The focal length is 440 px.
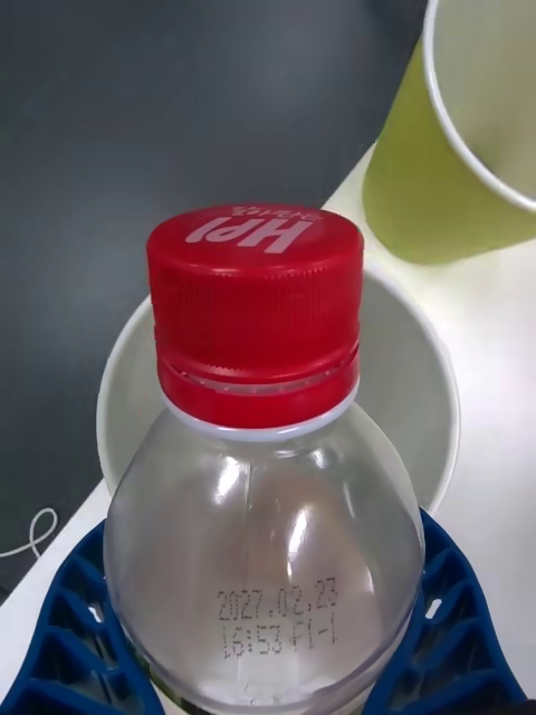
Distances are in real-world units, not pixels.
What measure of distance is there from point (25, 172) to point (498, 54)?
3.543ft

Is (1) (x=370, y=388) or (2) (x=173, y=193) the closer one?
(1) (x=370, y=388)

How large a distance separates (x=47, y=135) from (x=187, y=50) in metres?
0.398

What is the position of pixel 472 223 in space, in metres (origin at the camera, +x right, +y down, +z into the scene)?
(0.148, -0.097, 0.313)

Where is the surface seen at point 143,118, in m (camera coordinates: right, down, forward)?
(-0.293, -0.575, 1.040)

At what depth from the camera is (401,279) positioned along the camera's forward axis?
1.619 ft

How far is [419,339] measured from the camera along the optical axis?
0.868 feet

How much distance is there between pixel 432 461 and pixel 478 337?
0.930 feet

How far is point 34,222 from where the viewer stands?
42.02 inches

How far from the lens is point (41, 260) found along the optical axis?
106.4 cm

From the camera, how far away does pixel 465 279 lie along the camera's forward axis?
1.637 feet

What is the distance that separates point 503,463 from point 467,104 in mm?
383

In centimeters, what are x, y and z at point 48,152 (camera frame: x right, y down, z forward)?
(-53.5, -50.9, 106.8)

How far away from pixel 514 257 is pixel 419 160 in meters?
0.266

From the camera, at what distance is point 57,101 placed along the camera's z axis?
1.075 metres

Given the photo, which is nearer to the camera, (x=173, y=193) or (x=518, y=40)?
(x=518, y=40)

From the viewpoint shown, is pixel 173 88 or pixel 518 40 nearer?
pixel 518 40

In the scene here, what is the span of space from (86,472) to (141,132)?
32.15 inches

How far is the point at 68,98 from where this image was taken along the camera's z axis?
1071mm

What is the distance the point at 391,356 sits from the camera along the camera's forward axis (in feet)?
1.007

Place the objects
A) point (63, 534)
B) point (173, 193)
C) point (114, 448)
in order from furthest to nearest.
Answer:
point (173, 193) → point (63, 534) → point (114, 448)

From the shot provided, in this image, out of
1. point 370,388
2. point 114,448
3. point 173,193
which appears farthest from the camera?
point 173,193

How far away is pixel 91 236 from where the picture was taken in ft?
3.441
